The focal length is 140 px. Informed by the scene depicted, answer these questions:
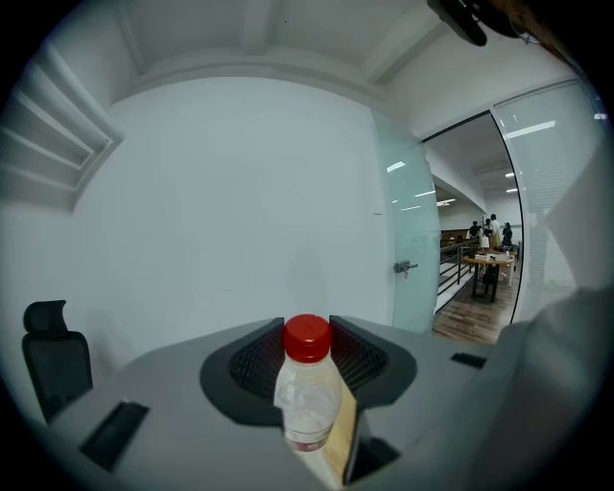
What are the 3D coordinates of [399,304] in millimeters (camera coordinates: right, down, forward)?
(796, 514, 1071)

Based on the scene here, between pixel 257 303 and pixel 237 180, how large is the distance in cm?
69.7

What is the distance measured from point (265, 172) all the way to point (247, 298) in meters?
0.728

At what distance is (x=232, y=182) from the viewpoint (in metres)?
0.703

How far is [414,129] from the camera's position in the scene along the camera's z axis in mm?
1253

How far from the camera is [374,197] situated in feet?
3.423

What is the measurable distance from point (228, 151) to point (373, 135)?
1.220 metres

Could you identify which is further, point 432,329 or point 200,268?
point 432,329

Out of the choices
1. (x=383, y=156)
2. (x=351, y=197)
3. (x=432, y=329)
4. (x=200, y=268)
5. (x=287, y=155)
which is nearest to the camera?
(x=200, y=268)

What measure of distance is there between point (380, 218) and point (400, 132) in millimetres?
1111

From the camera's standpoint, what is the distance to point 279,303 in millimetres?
794

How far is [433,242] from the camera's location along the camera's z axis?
4.168 ft

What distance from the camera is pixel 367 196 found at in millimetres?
1019

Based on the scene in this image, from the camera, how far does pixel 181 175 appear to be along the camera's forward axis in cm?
59.7

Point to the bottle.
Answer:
(308, 403)

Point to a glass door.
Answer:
(409,265)

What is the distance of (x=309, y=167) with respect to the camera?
858 mm

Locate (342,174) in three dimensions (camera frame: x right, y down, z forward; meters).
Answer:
(0.251, -0.508, 0.945)

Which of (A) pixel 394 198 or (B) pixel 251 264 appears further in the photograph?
(A) pixel 394 198
